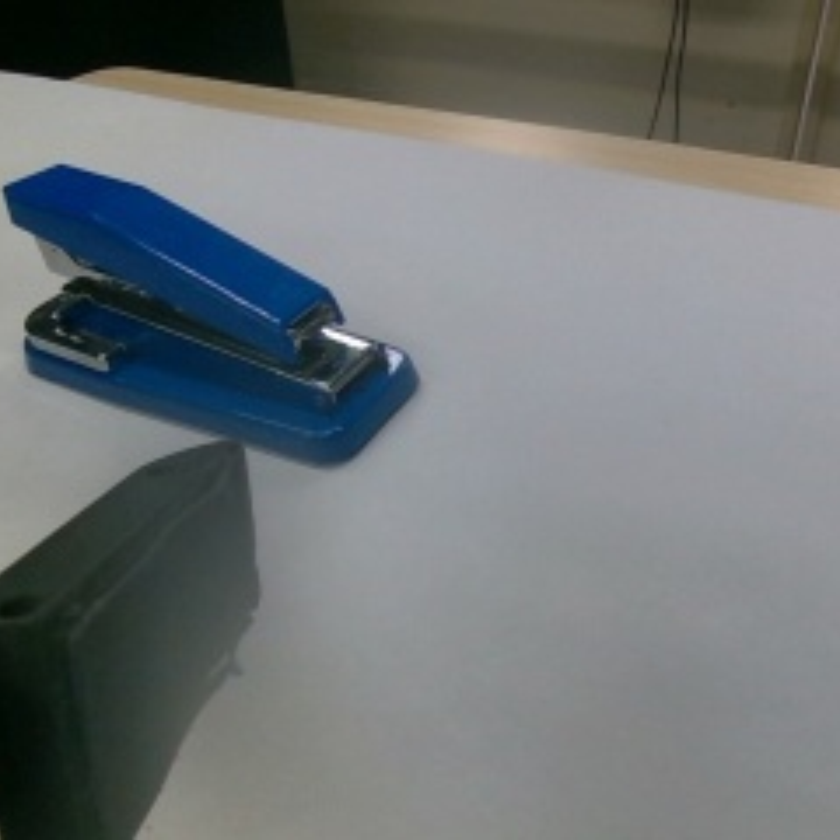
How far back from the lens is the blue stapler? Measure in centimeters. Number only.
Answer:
23.2
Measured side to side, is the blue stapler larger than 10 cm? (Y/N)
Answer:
N
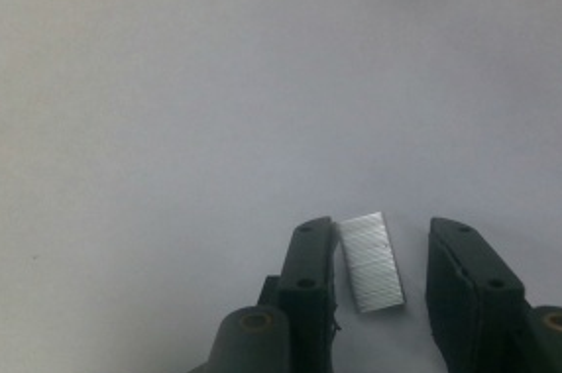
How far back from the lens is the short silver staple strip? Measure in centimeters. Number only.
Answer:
11.6
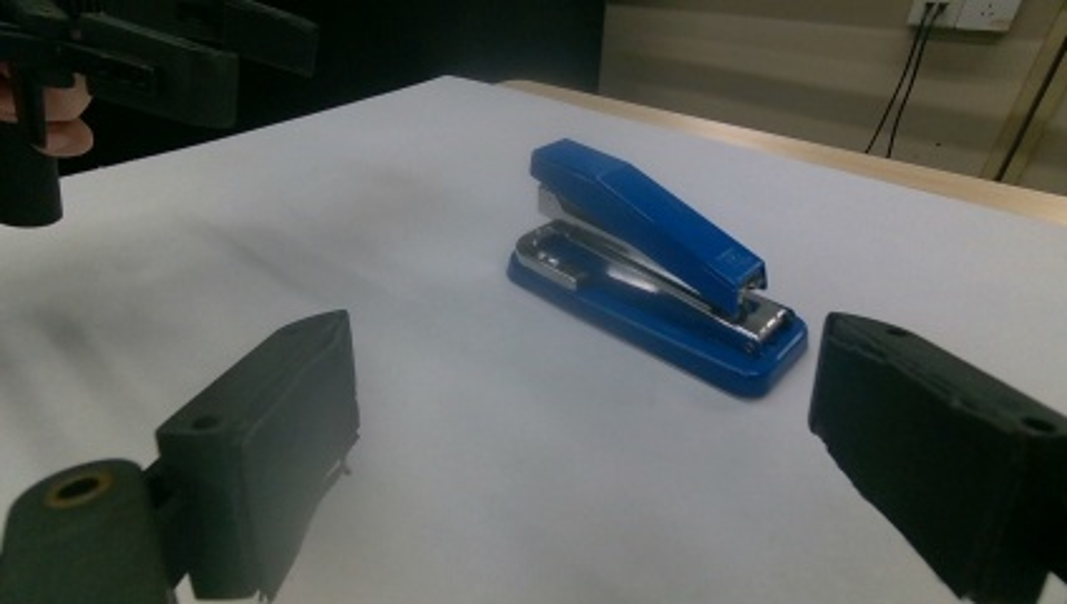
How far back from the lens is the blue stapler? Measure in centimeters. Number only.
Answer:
23.1
